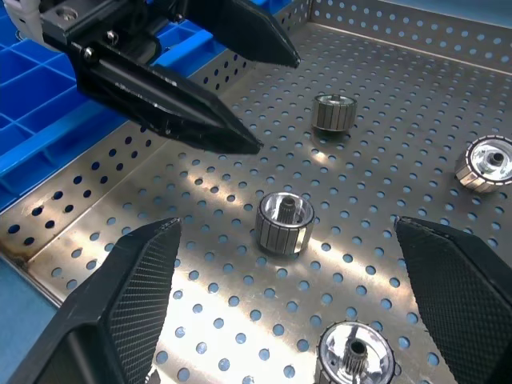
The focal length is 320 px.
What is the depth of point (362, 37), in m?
0.419
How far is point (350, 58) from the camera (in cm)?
38.9
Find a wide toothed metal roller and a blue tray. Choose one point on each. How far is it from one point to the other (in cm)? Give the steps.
Wide toothed metal roller: at (334, 111), depth ≈ 27.6 cm
Blue tray: at (68, 122), depth ≈ 21.2 cm
Gap across the image ≈ 19.6 cm
Depth gap = 27.6 − 21.2 = 6.4 cm
Distance = √(gap across the image² + depth gap²) = √(19.6² + 6.4²) = 20.6 cm
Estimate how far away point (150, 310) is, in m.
0.075
